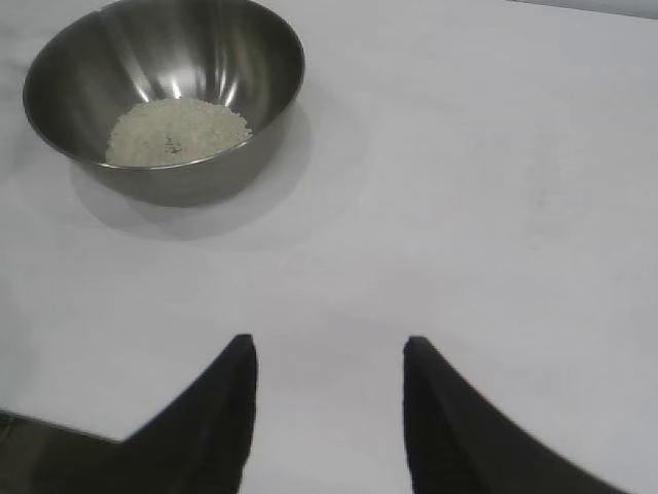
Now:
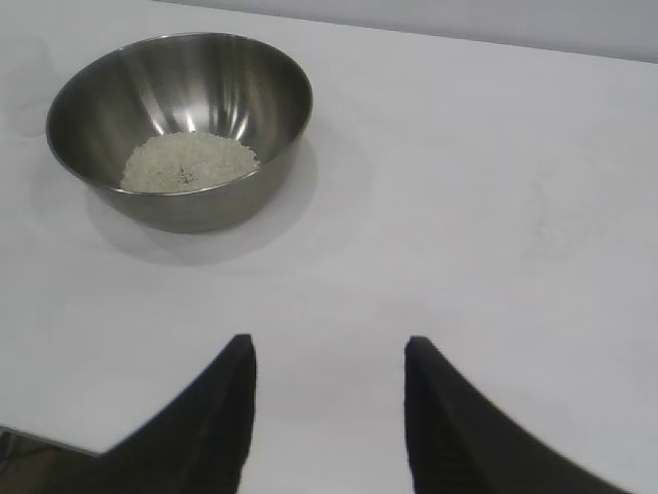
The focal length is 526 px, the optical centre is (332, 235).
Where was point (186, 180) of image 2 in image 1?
[174, 150]
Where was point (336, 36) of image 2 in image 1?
out of view
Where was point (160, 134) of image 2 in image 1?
[146, 101]
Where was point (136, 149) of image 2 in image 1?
[121, 118]
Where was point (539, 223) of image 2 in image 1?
[542, 190]
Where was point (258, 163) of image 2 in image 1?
[250, 131]
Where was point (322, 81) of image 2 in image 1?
[314, 42]
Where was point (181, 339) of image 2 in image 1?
[175, 317]
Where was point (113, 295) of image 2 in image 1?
[103, 273]
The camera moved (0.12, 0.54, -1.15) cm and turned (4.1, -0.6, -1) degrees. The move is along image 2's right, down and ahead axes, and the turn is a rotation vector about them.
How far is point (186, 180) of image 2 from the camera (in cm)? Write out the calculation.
Same point in image 1: (174, 150)
Lens distortion: small
Corrected for the turn = (174, 150) rotated by (-4.1, 0.6, 1) degrees = (183, 186)
Disparity in y = 186 - 180 = 6 px, too small to triangulate
Depth: about 36.7 cm
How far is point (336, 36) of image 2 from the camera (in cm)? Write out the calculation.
Same point in image 1: out of view, so can't triangulate
Depth: about 49.5 cm
